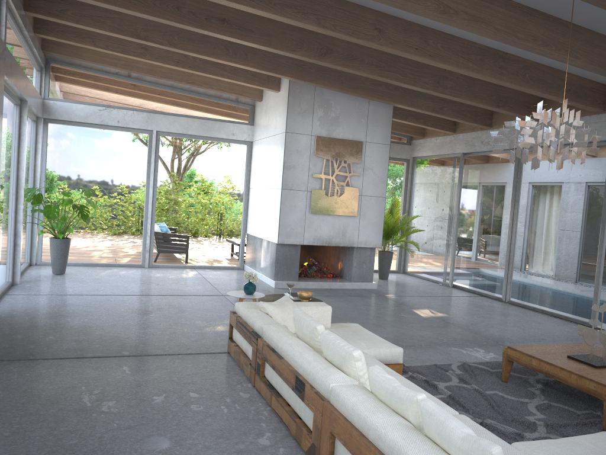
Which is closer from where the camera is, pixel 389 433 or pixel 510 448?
pixel 389 433

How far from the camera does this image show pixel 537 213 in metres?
8.82

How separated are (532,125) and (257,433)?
2.92 meters

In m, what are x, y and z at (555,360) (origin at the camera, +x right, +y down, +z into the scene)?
(2.15, 1.13, 4.48)

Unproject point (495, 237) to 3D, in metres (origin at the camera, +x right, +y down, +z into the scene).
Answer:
(3.56, 0.19, 9.73)

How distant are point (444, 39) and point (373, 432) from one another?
536cm

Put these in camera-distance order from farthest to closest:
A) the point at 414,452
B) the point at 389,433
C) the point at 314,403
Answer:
the point at 314,403 → the point at 389,433 → the point at 414,452

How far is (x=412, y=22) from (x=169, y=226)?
6254 mm

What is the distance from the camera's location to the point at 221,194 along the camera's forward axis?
10.8 metres

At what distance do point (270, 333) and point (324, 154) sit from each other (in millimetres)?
5545

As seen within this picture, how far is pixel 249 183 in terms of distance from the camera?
10975 millimetres

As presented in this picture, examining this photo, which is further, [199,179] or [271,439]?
[199,179]

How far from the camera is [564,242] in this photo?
326 inches

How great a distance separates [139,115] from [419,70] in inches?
211

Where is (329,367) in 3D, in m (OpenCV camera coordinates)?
(0.17, 0.86, 3.24)

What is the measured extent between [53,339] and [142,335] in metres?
0.86

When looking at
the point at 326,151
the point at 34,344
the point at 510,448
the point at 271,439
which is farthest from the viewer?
the point at 326,151

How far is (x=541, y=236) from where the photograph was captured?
28.6 ft

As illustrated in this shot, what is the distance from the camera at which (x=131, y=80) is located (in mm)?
9972

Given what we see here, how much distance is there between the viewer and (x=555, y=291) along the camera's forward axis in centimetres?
839

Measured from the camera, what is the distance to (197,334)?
18.9ft

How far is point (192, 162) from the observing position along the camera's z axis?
34.6ft

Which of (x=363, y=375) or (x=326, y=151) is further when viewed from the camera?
(x=326, y=151)
